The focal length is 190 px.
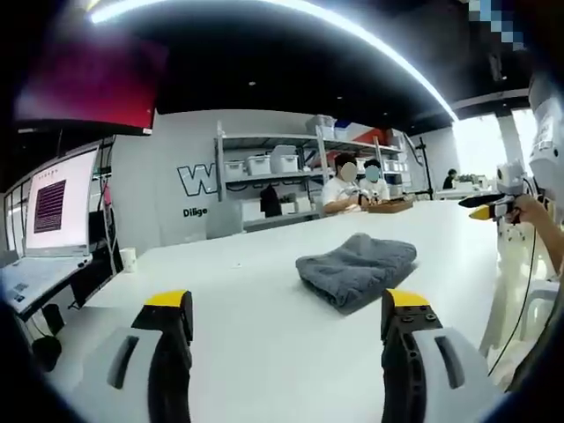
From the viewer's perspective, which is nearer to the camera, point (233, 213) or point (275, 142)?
point (233, 213)

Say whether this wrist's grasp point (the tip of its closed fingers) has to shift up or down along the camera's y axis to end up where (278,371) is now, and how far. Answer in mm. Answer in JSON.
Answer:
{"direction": "down", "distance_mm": 128}

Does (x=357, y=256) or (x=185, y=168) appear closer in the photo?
(x=357, y=256)

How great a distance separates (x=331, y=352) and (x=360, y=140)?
15.664 feet

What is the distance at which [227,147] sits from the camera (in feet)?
8.61

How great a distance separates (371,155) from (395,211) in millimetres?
3291

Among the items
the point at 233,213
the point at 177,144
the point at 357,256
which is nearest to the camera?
the point at 357,256

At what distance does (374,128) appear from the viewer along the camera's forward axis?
4400 millimetres

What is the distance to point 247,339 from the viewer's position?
0.700ft

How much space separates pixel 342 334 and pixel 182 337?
0.22 m

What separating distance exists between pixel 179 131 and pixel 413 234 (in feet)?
10.55

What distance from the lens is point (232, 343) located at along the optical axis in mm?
205

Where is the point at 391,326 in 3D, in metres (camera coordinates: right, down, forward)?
(0.051, 0.054, 0.065)

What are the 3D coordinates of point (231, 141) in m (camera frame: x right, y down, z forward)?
(-0.748, -0.978, 2.390)

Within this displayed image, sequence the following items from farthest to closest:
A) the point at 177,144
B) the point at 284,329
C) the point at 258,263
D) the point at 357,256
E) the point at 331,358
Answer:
the point at 177,144 → the point at 258,263 → the point at 357,256 → the point at 284,329 → the point at 331,358

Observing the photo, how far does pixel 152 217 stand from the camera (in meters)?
2.19

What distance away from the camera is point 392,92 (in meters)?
2.68

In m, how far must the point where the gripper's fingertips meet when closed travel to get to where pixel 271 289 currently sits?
0.27

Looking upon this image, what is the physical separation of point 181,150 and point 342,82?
9.417ft

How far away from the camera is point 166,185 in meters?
2.40

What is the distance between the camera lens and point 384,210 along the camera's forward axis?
123.5 cm

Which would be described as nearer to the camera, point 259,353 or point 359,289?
point 259,353

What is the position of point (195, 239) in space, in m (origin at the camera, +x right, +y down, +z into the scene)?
(-1.386, 0.424, 2.618)

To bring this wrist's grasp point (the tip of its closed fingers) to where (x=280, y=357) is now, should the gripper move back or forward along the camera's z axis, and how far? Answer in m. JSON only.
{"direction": "forward", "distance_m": 0.051}

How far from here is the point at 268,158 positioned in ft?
7.92

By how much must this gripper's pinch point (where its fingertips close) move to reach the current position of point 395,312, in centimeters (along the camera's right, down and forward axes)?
(5.9, 0.1, -5.2)

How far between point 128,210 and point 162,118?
1579 millimetres
